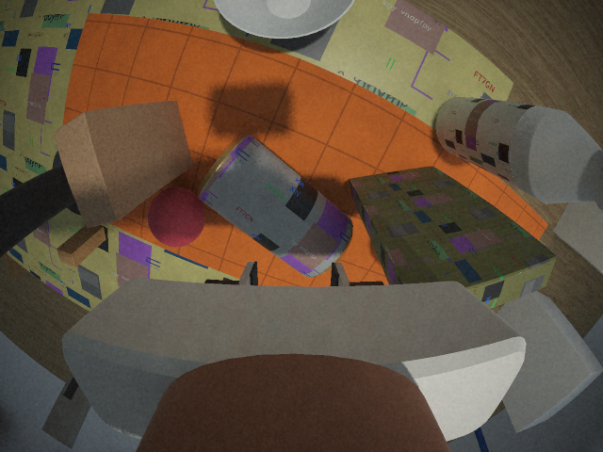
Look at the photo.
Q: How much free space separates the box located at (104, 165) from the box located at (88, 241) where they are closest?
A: About 13.1 cm
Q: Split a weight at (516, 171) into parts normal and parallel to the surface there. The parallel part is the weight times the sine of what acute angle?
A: About 90 deg
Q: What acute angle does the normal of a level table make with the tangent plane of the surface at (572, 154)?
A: About 26 deg
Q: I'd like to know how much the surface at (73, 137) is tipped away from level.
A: About 0 deg
